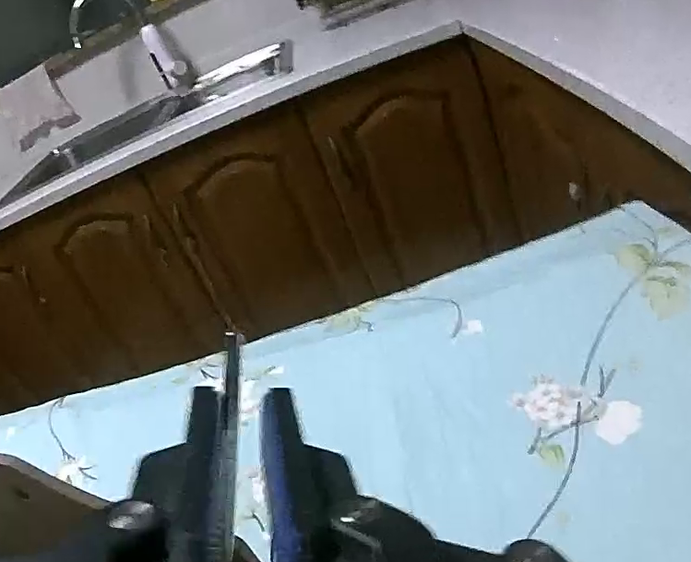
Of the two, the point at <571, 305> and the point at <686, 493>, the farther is the point at <571, 305>.
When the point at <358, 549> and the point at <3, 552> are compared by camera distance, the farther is the point at <3, 552>.
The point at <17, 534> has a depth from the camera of 17.2 cm.
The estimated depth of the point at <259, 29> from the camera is 144.5 cm.
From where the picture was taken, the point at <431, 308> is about 43.2 cm away.
